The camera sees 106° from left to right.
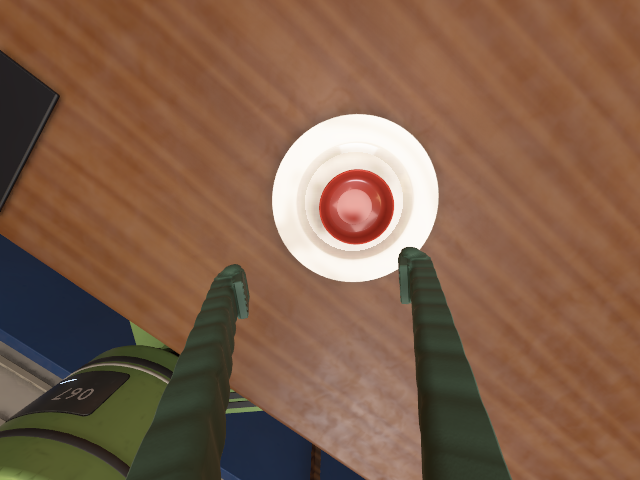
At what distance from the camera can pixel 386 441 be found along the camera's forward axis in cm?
52.1

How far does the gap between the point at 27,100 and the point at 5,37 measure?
0.098 meters

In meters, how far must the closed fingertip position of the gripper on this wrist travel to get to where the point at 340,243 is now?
0.207

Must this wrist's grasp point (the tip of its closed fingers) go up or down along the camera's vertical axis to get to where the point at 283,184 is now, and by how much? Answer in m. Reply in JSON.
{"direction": "up", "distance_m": 0.127}

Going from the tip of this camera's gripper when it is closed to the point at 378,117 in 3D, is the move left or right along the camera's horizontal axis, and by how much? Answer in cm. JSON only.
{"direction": "right", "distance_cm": 9.0}

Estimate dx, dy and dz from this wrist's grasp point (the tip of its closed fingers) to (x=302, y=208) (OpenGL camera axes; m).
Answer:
(-0.033, 0.089, -0.188)

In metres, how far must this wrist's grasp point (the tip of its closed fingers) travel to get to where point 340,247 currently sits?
0.207

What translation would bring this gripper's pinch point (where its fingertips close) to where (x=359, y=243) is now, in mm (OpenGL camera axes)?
(63, 28, -165)

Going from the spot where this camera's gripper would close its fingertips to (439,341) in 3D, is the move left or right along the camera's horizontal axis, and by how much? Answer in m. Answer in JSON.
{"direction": "right", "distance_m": 0.046}

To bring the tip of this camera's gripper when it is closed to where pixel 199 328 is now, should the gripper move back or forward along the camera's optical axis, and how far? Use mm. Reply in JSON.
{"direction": "back", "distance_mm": 102}

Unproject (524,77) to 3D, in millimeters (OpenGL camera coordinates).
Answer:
(322, 256, -380)

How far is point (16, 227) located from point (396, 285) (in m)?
0.714

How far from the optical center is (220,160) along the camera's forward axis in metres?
0.415

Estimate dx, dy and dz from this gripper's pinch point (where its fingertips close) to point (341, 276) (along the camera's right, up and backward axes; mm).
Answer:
(36, -31, -202)

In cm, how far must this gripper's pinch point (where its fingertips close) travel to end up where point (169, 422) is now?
16.6

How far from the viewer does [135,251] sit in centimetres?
45.1

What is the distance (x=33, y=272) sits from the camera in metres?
1.209

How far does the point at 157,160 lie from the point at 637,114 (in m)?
0.794

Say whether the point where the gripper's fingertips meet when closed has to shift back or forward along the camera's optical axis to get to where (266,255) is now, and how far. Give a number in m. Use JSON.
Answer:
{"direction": "forward", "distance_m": 0.215}

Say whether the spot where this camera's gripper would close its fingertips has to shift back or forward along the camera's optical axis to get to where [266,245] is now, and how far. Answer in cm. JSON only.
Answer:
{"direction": "forward", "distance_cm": 21.1}
